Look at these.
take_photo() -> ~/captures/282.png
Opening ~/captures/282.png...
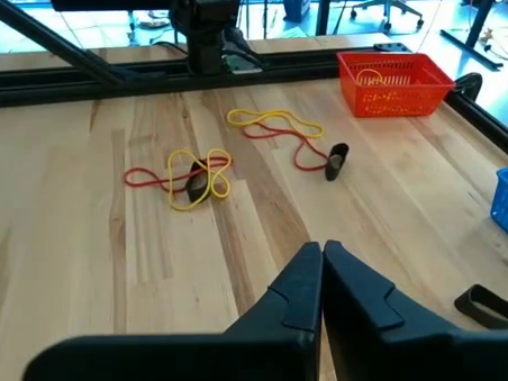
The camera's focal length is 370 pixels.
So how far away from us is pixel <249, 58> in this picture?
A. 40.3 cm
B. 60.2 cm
B.
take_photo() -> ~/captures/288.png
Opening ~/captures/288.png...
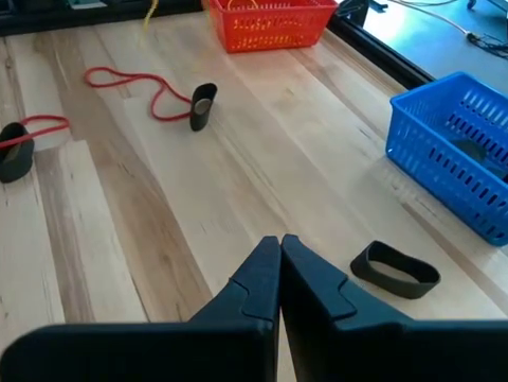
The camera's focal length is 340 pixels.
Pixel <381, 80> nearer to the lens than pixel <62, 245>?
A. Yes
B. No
B.
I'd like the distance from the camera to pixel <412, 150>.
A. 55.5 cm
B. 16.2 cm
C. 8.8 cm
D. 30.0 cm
D.
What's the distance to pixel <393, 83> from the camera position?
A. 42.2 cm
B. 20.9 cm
A.
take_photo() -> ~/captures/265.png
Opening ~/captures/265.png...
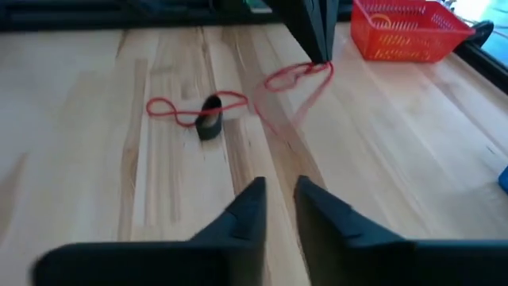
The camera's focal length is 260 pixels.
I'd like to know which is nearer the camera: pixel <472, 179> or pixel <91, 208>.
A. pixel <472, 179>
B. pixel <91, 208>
B.
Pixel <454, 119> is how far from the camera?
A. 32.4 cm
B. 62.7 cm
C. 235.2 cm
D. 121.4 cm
A.
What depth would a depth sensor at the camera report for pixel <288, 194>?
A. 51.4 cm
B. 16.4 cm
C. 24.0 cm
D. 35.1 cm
C.
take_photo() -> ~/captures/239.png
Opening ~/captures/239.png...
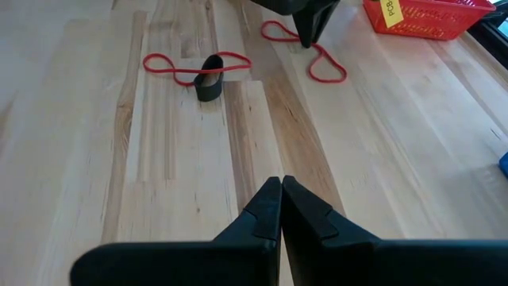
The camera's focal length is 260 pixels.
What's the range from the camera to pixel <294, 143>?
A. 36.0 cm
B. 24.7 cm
B.
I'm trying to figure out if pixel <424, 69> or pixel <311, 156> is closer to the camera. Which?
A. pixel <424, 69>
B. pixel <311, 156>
B.
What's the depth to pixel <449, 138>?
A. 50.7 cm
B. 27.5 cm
B.
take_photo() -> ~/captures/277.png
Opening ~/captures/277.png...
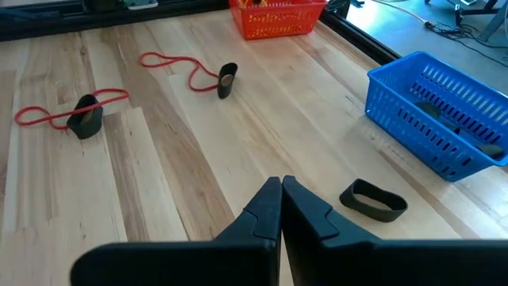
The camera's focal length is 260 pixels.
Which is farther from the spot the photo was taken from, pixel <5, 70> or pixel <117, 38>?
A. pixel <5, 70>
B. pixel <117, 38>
B.
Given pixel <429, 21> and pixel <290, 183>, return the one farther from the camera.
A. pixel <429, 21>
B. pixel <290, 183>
A.
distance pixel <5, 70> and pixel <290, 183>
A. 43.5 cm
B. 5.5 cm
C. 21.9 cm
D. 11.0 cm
A.
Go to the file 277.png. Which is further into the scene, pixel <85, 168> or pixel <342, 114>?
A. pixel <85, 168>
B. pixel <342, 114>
B.
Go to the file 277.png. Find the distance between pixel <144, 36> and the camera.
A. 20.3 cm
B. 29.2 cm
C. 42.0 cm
C.
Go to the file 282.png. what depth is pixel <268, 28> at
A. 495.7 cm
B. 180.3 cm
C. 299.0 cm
C.
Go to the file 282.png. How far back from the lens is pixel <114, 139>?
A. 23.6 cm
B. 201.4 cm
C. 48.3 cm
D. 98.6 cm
C.
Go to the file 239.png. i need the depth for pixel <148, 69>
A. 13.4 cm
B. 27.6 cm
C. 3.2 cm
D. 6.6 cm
B.
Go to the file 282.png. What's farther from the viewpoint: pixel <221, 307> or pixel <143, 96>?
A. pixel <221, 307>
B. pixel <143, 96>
B.
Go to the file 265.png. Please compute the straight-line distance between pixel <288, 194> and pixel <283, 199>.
0.8 cm
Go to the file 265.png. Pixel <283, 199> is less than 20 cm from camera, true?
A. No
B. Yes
A.
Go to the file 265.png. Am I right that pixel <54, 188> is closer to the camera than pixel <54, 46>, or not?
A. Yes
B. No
A.
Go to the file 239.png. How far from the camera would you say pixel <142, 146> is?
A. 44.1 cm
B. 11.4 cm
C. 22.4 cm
C.
